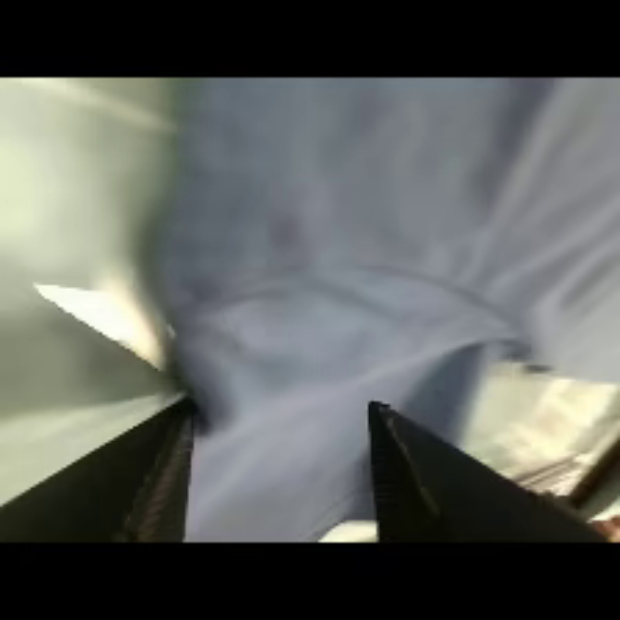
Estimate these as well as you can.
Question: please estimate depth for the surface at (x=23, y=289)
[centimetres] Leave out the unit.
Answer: 12.6

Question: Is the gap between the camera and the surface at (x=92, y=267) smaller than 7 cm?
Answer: no

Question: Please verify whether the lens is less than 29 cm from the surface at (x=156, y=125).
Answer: yes

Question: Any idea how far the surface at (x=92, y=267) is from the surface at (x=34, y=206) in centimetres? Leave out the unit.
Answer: 2.0

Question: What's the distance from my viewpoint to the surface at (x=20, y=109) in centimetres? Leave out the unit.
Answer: 10.5

